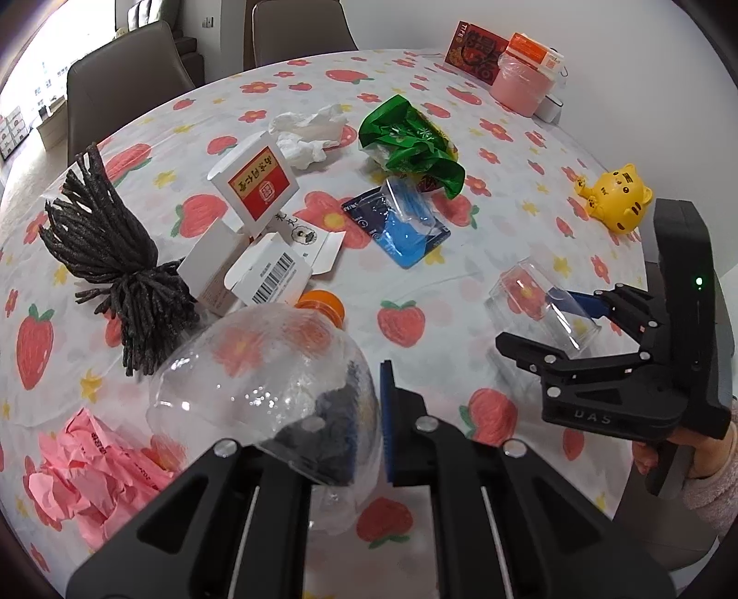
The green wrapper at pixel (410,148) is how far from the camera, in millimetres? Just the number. 203
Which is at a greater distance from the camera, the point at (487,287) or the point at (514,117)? point at (514,117)
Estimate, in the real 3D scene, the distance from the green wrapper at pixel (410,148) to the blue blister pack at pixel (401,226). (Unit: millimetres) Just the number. 66
